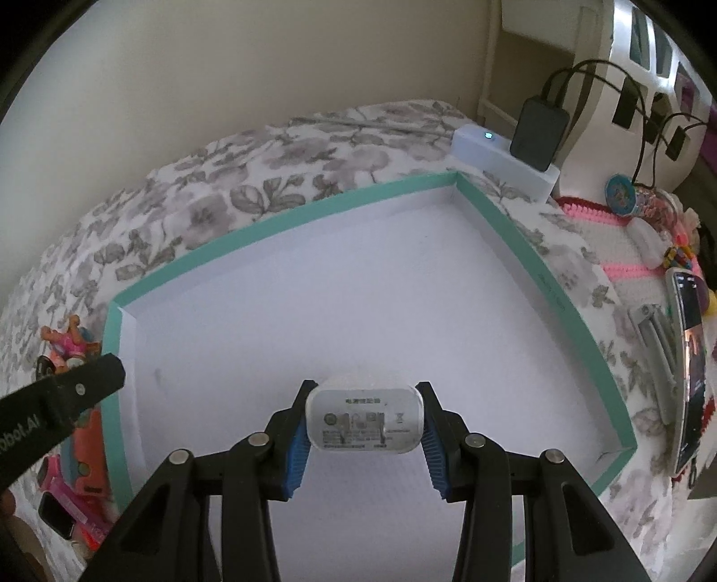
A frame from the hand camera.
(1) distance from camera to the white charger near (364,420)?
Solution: 9.0 centimeters.
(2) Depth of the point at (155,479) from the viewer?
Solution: 5.1 centimeters.
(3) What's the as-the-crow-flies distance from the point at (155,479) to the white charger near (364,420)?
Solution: 7.2 centimeters.
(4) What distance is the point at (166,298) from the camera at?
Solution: 16.9 centimeters.
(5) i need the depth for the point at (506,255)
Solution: 16.6 centimeters.
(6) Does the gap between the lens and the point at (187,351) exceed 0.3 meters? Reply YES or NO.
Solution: NO.
